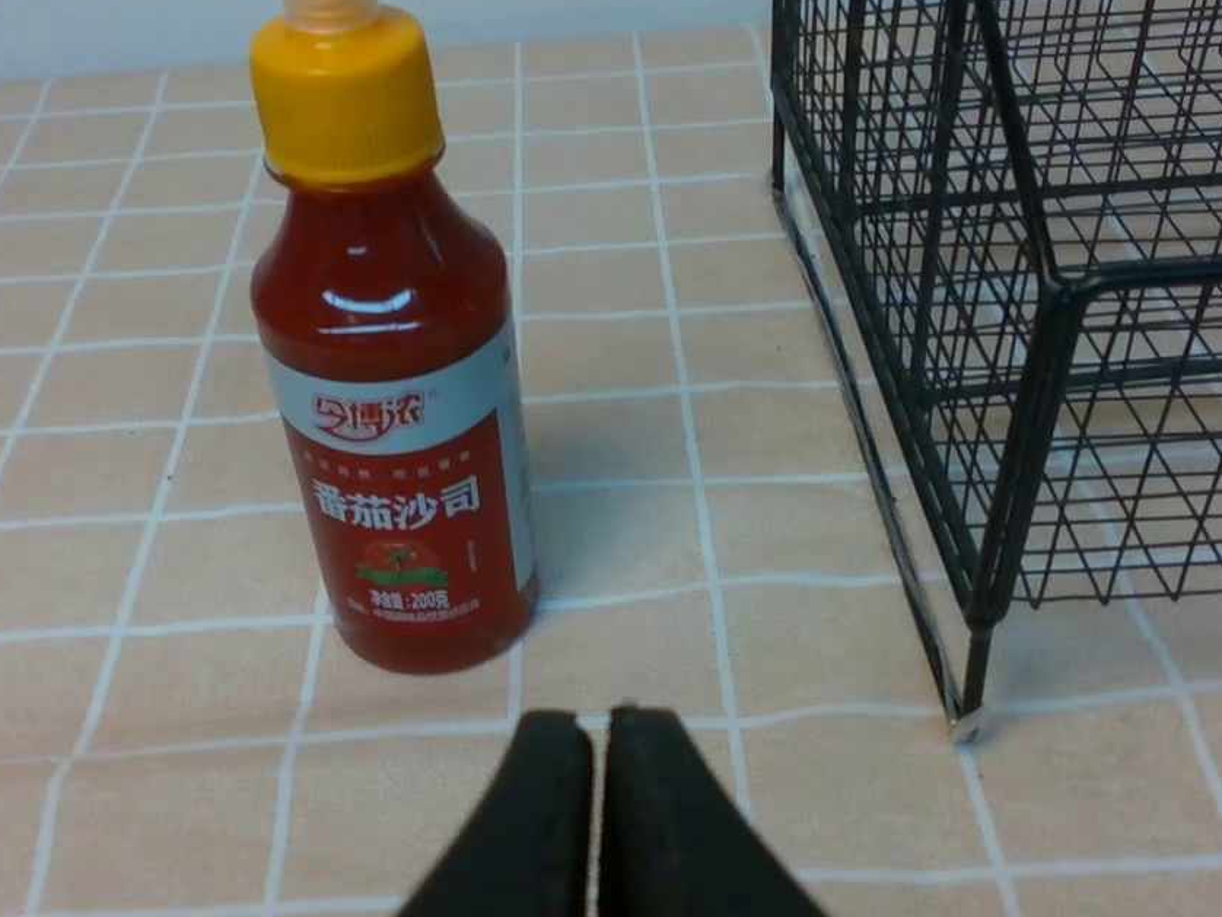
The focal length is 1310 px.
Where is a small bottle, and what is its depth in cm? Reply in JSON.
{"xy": [379, 274], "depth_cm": 24.4}
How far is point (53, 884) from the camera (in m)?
0.272
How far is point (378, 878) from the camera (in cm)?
27.0
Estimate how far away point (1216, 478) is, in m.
0.328
